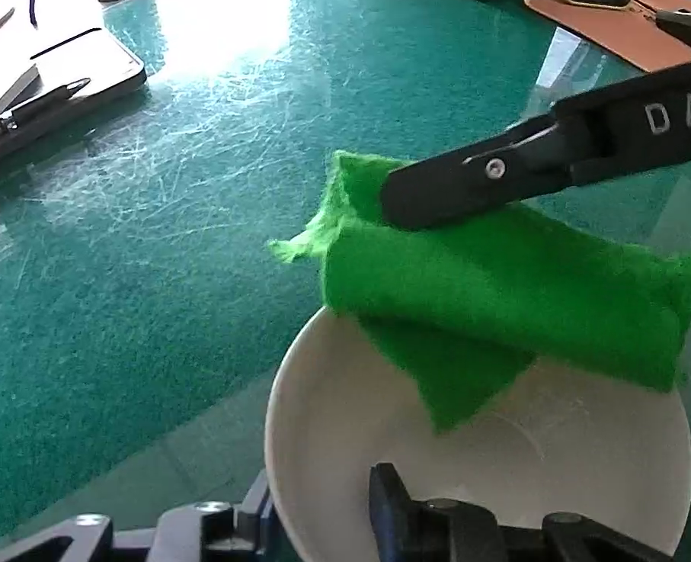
Query: Locate the round white ceramic bowl and estimate the distance from the camera (cm). If it isn't there, say "skip".
Result: (481,474), 15.7 centimeters
Query: Find a folded bright-green scouring cloth. Give the pixel, then the depth in cm. If it isn't there, say "skip".
Result: (504,306), 13.5 centimeters
Query: In this photo, does point (235,547) lie less than 22 centimeters from the point the shot was taken from?
Result: Yes.
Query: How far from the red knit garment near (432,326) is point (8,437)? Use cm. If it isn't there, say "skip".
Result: skip
